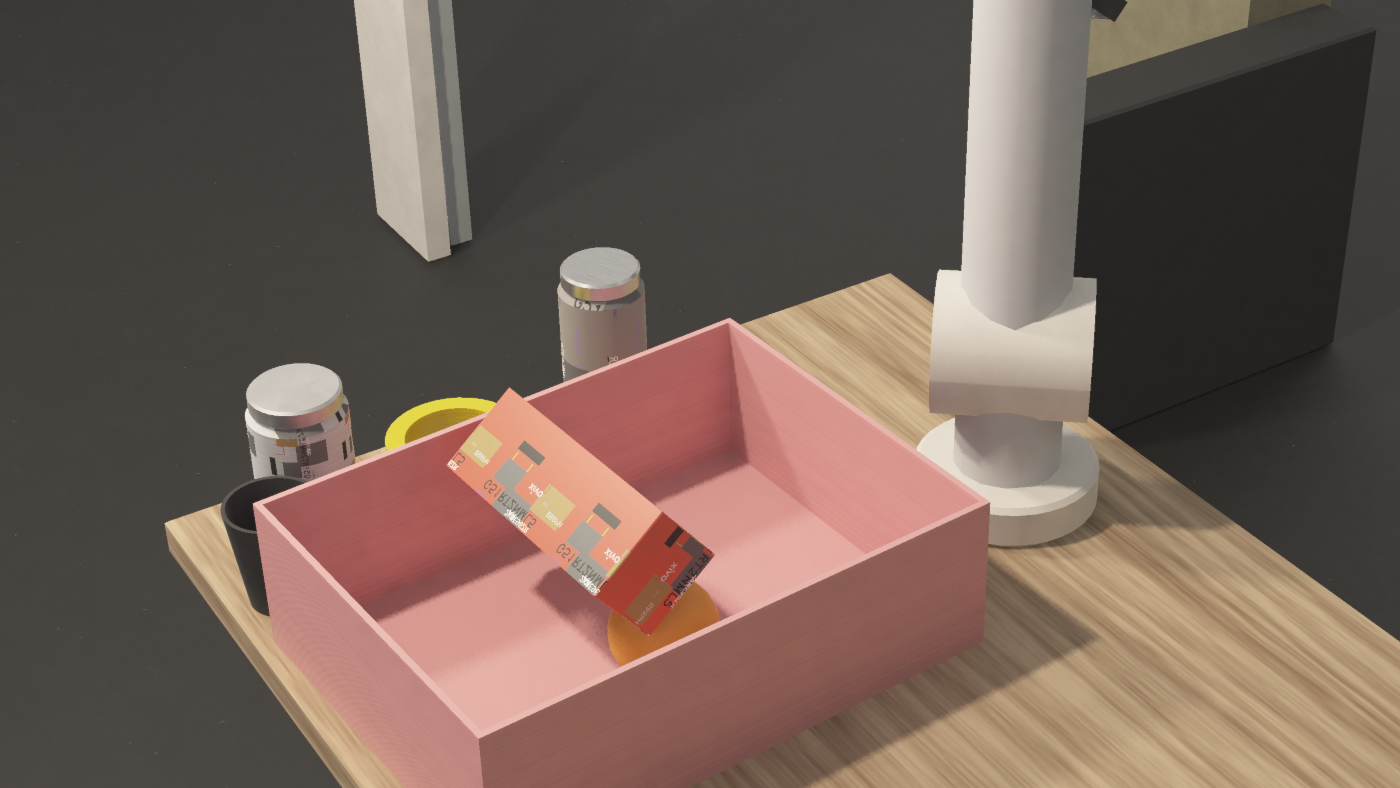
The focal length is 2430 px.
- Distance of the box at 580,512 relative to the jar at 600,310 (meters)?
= 0.30
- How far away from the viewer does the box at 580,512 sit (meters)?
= 1.60
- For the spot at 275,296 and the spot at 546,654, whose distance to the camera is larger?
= spot at 275,296
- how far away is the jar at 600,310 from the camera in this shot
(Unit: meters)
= 1.86
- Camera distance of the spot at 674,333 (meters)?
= 3.29
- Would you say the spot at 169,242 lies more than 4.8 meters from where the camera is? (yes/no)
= no
